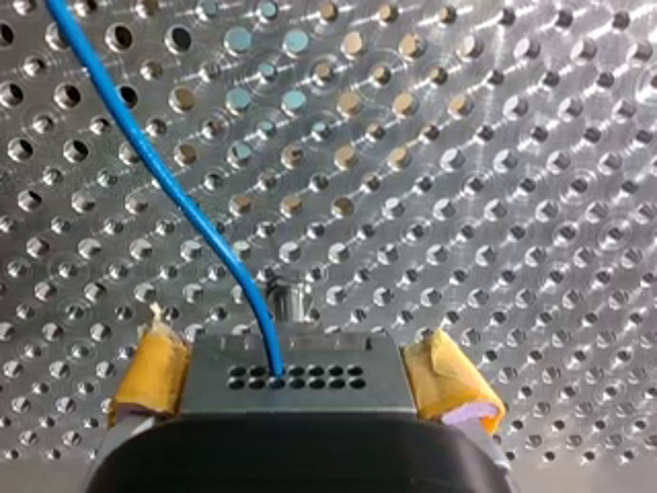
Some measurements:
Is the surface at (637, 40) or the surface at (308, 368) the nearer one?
the surface at (308, 368)
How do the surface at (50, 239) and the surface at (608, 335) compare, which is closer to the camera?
the surface at (50, 239)
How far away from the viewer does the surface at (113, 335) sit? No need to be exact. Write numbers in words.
twenty-six centimetres
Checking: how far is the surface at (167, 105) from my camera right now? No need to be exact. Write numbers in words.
twenty-two centimetres
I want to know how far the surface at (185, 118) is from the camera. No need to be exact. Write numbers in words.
twenty-two centimetres
